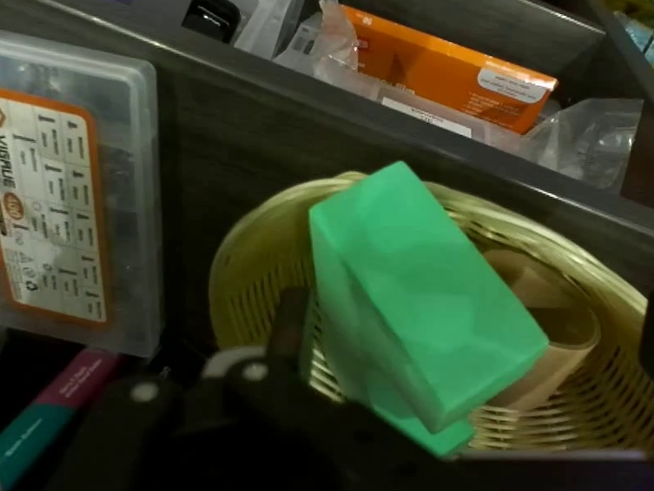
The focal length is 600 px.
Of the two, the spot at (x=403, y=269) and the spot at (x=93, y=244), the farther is the spot at (x=93, y=244).
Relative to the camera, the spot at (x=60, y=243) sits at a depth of 318 millimeters.
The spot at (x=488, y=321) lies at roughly 169 millimeters from the camera.
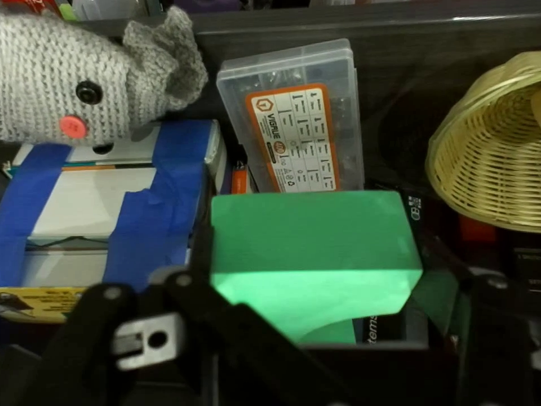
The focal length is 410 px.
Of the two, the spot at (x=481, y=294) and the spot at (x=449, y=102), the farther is the spot at (x=449, y=102).
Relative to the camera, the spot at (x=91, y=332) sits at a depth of 91 millimeters.
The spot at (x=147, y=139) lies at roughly 365 millimeters from the camera.
